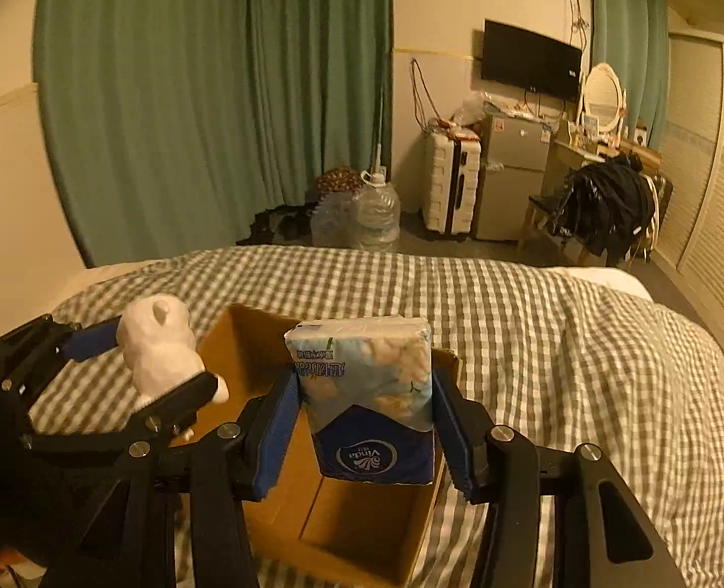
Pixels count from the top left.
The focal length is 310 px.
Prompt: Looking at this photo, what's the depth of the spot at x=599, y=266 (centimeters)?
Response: The spot at x=599, y=266 sits about 108.4 cm away.

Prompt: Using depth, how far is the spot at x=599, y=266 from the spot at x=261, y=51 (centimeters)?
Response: 227.2 cm or so.

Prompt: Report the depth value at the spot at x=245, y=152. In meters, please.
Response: Close to 1.782 m.

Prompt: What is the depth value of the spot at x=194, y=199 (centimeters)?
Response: Approximately 123.2 cm.

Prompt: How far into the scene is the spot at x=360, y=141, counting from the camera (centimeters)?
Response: Around 200.9 cm.

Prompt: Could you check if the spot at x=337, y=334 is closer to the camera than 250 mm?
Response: Yes.

